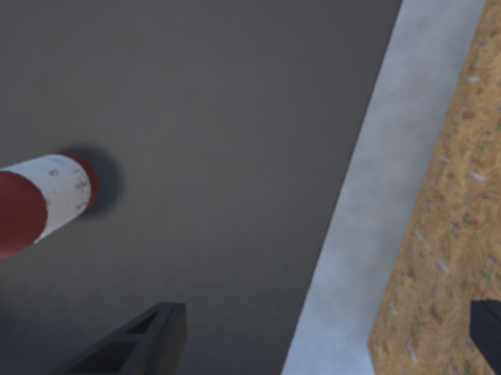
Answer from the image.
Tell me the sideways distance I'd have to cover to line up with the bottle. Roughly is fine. Left: 16 cm
